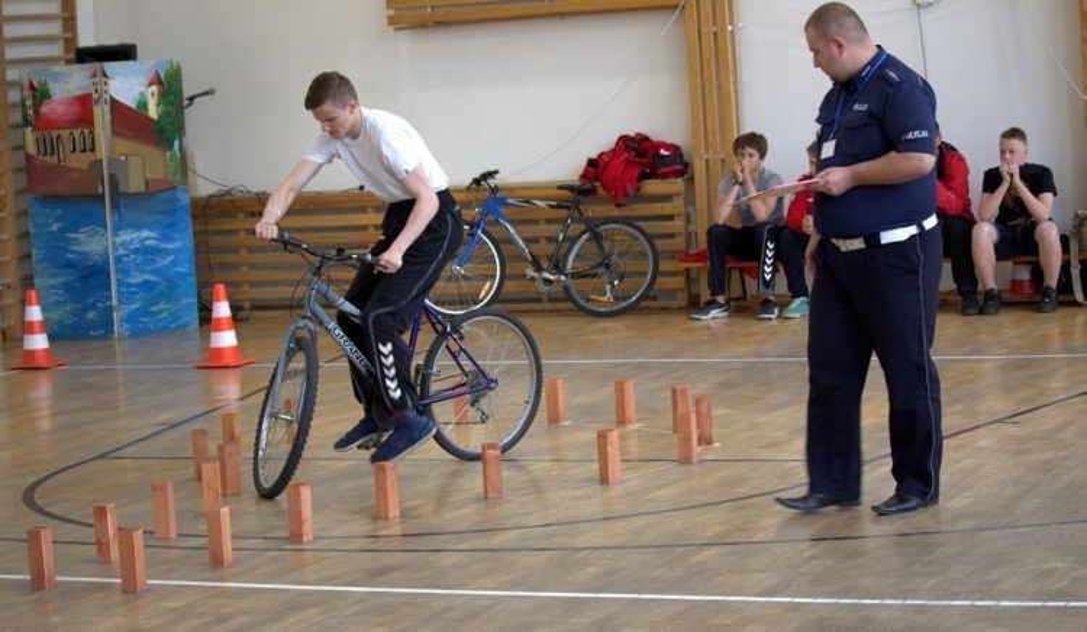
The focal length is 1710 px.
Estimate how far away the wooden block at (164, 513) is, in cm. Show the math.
Edge pixels: (162, 481), (165, 538)
Actual size ≈ 20.8 cm
Size in the image = √((165 − 162)² + (538 − 481)²) = 57 px
Depth = focal length × actual size / size in the image = 1710 × 20.8 / 57 = 624.0 cm
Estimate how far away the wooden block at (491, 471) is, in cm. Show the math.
Edge pixels: (491, 442), (493, 499)
Actual size ≈ 21.8 cm
Size in the image = √((493 − 491)² + (499 − 442)²) = 57 px
Depth = focal length × actual size / size in the image = 1710 × 21.8 / 57 = 654.0 cm
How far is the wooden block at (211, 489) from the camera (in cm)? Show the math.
Edge pixels: (209, 459), (212, 509)
Actual size ≈ 18.4 cm
Size in the image = √((212 − 209)² + (509 − 459)²) = 50 px
Depth = focal length × actual size / size in the image = 1710 × 18.4 / 50 = 629.3 cm
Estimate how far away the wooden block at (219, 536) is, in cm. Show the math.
Edge pixels: (217, 507), (221, 567)
Actual size ≈ 20.0 cm
Size in the image = √((221 − 217)² + (567 − 507)²) = 60 px
Depth = focal length × actual size / size in the image = 1710 × 20.0 / 60 = 570.0 cm
